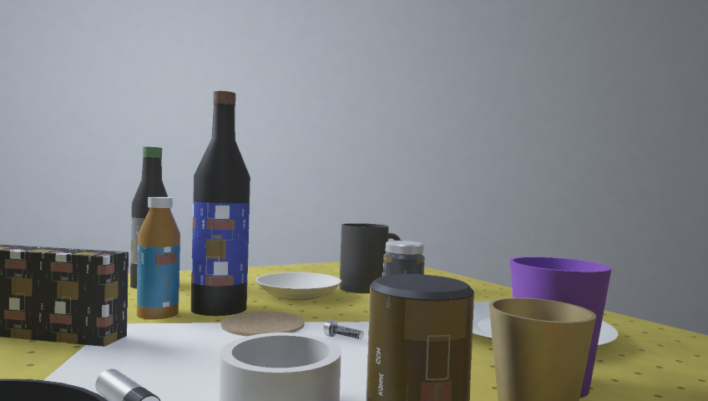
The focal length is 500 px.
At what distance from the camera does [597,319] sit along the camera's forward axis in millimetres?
432

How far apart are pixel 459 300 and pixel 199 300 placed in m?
0.44

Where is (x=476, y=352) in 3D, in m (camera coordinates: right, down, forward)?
(0.134, 0.167, 0.550)

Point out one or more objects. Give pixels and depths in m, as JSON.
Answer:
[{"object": "bolt", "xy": [335, 330], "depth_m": 0.580}, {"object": "mug", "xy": [362, 255], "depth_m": 0.831}, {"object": "bottle", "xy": [159, 262], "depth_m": 0.637}, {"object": "battery", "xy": [122, 388], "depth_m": 0.378}]

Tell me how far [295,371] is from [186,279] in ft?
2.01

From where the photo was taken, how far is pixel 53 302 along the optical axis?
53.3 centimetres

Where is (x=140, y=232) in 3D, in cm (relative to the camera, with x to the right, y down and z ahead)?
(-27.4, 4.1, 64.2)

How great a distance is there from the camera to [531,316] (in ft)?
1.39

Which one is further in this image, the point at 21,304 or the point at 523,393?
the point at 21,304

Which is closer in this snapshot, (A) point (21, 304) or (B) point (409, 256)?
(A) point (21, 304)

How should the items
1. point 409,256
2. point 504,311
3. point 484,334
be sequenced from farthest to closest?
1. point 409,256
2. point 484,334
3. point 504,311

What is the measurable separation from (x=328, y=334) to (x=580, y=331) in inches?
11.88

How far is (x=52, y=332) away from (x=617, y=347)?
635 millimetres

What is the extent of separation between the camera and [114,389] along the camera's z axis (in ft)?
1.25

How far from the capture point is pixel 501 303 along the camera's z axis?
1.371 ft

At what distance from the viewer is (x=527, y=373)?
363mm

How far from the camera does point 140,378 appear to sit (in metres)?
0.45

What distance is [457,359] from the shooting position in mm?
331
